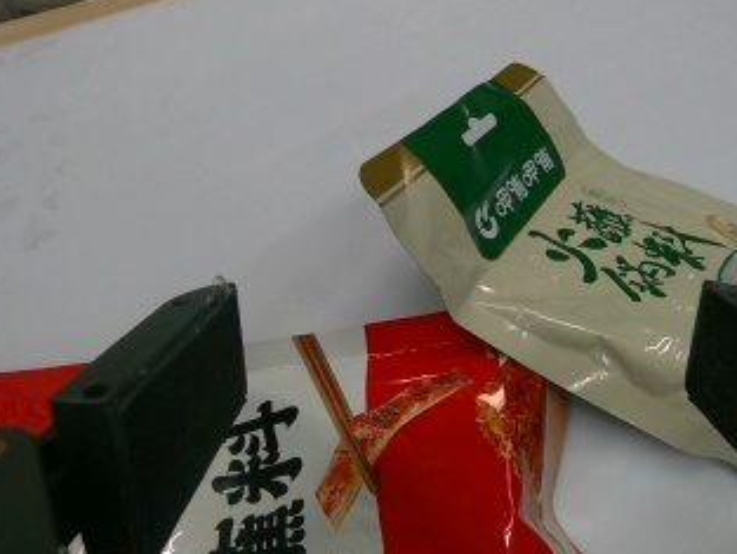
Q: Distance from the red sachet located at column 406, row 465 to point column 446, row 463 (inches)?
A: 0.4 in
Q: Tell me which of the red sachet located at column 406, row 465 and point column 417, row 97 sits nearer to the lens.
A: The red sachet located at column 406, row 465
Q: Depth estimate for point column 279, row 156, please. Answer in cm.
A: 24.3 cm
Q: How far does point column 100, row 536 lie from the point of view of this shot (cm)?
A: 6.5 cm
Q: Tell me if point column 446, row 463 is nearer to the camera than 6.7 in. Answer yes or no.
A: Yes
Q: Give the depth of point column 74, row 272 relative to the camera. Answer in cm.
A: 21.1 cm
